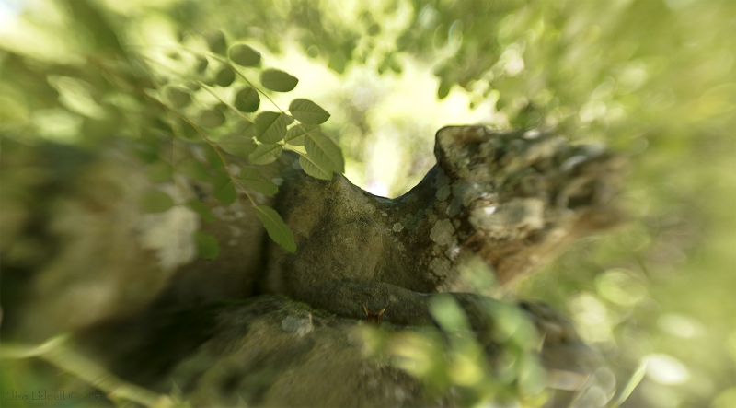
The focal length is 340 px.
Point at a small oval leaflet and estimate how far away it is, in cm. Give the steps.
Location: (276, 227)
Edges: (258, 205), (294, 251)
Size in the image = √((294 − 258)² + (251 − 205)²) = 58 px
Real size ≈ 3.8 cm
Depth = focal length × real size ÷ size in the image = 340 × 3.8 ÷ 58 = 22.3 cm
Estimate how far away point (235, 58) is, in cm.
20.6
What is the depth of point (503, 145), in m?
0.330
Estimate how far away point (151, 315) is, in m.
0.229
